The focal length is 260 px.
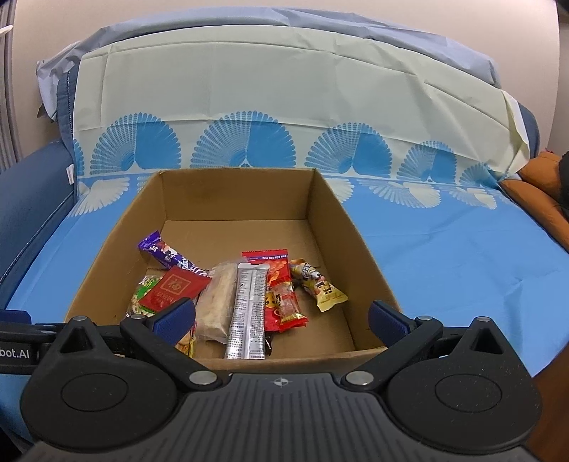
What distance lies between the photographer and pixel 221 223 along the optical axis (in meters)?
0.47

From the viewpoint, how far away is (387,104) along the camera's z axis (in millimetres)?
656

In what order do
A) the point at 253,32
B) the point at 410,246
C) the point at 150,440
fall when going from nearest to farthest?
the point at 150,440 → the point at 410,246 → the point at 253,32

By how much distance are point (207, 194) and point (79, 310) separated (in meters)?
0.30

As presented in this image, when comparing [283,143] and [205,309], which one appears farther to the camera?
[283,143]

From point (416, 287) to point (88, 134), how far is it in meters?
0.85

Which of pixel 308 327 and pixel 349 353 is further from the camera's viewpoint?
pixel 308 327

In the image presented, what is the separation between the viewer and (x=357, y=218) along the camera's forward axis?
0.56m

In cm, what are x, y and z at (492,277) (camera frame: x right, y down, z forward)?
(43.0, 7.9, 40.8)

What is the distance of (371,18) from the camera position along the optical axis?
61.0 cm

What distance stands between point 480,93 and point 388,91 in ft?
1.53

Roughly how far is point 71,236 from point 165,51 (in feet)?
1.67

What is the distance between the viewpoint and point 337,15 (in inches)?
23.23

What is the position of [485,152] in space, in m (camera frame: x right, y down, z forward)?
(0.796, -0.334, 0.765)

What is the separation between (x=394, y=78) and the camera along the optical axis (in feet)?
2.05

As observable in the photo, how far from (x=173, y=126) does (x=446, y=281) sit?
704 millimetres

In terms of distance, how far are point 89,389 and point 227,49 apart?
0.73 meters

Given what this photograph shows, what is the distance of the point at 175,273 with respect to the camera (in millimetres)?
303

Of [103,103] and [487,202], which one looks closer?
[103,103]

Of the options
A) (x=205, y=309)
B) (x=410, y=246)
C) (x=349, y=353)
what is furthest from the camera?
(x=410, y=246)

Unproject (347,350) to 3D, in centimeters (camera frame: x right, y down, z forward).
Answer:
(7.4, 12.6, 27.2)

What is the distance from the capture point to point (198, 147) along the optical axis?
0.63 m

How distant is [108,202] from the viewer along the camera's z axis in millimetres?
565
